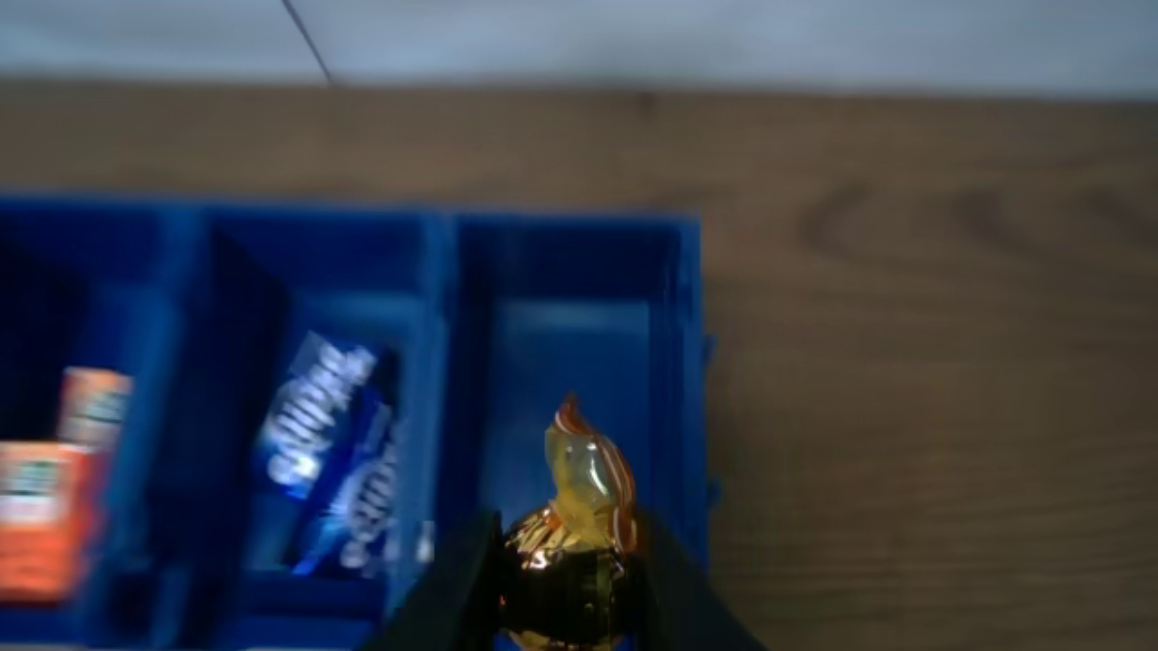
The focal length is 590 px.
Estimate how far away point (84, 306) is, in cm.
28.5
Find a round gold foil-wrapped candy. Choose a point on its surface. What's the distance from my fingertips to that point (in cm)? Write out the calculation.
Where the fingertips would meet: pixel (577, 513), depth ≈ 9.9 cm
Round gold foil-wrapped candy: pixel (569, 599), depth ≈ 8.3 cm
Ahead = object depth - fingertip depth = 8.3 - 9.9 = -1.6 cm
Right of the fingertips ≈ -0.1 cm
Down from the fingertips ≈ 0.7 cm
Total distance = sqrt(ahead^2 + right^2 + down^2) = sqrt((-1.6)^2 + (-0.1)^2 + 0.7^2) = 1.7 cm
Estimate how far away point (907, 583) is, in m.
0.266
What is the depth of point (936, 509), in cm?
27.7
